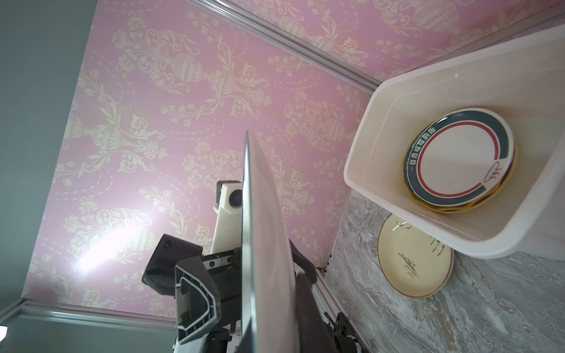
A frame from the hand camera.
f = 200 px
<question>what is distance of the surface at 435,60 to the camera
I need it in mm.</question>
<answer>approx. 557 millimetres</answer>
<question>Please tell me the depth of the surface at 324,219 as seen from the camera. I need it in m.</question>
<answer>approx. 0.816 metres</answer>
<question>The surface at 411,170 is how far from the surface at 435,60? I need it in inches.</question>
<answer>approx. 13.1 inches</answer>
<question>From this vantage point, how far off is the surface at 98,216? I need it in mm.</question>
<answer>approx. 635 millimetres</answer>
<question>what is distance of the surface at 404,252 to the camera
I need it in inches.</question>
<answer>approx. 18.4 inches</answer>
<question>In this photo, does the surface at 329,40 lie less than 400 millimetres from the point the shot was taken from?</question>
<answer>no</answer>
